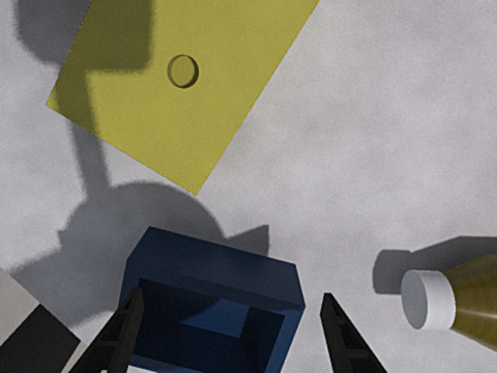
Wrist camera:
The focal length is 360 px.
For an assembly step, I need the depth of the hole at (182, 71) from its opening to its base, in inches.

approx. 0.3 inches

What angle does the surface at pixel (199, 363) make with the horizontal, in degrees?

approx. 90 degrees

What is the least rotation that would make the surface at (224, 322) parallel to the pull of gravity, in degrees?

approx. 90 degrees

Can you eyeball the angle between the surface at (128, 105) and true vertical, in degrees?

approx. 90 degrees

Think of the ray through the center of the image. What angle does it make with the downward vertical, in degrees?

approx. 17 degrees

